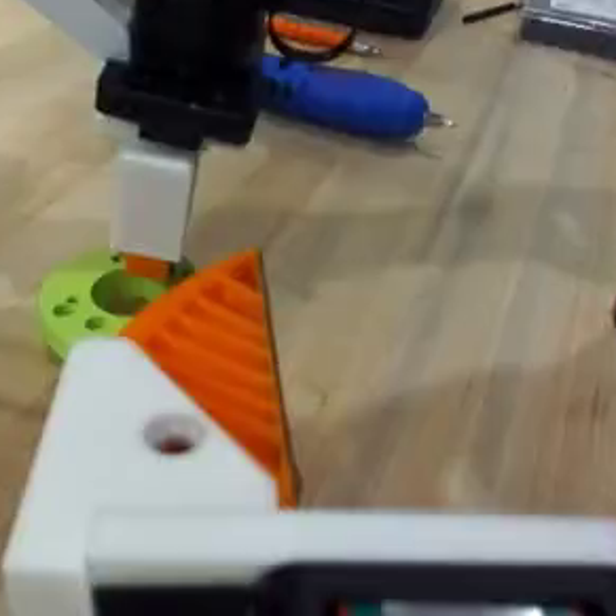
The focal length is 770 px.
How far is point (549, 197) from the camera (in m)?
0.555
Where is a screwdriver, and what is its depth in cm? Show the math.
Pixel: (360, 104)
Opposite edges: (349, 132), (361, 74)
Size in the image = sqrt((361 - 349)^2 + (132 - 74)^2) = 59 px
Actual size ≈ 4.5 cm
Depth = focal length * actual size / size in the image = 770 * 4.5 / 59 = 58.7 cm
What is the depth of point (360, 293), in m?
0.448
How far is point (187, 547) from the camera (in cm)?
10.0
